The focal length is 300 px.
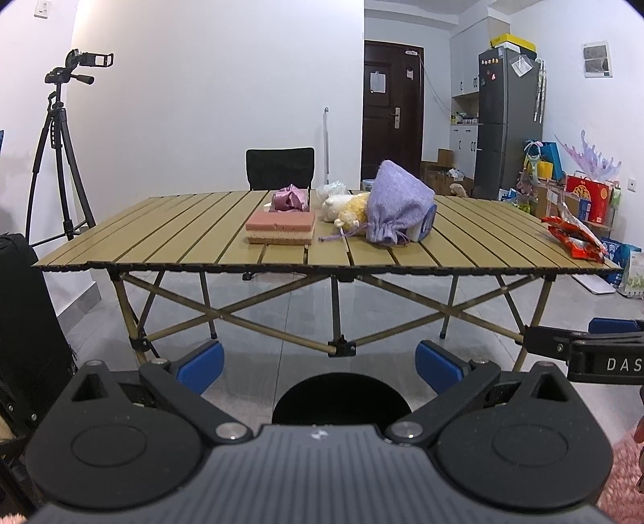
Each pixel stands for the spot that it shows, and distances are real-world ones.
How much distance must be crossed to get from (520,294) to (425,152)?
335.5 cm

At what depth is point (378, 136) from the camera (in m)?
3.923

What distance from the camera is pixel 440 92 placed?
3615 mm

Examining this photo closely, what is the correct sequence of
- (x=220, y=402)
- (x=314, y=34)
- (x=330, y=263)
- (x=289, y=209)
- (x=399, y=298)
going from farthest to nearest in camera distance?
(x=314, y=34) > (x=399, y=298) > (x=220, y=402) > (x=289, y=209) > (x=330, y=263)

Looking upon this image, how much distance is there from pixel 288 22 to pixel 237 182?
1208 mm

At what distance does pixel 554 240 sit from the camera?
0.516 metres

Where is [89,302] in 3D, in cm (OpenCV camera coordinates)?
(-108.1, 15.4, 108.4)

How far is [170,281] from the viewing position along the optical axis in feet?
4.526

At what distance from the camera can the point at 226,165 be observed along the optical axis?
1.912 meters

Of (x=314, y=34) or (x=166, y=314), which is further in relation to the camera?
(x=314, y=34)

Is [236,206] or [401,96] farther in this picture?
[401,96]

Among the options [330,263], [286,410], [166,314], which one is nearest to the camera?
[330,263]

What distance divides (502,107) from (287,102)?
202.8 cm

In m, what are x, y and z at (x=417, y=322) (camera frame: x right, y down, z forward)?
(0.164, 0.091, 0.492)

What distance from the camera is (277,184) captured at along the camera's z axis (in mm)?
1515

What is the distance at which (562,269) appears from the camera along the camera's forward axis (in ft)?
1.242

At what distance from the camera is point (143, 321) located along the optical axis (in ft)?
1.750

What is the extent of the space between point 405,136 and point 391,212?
4102mm

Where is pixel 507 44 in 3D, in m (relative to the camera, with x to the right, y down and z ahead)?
(1.791, -2.161, 1.858)

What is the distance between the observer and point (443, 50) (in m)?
3.321

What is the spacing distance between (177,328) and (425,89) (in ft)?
14.733

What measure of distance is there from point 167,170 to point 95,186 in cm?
74.8
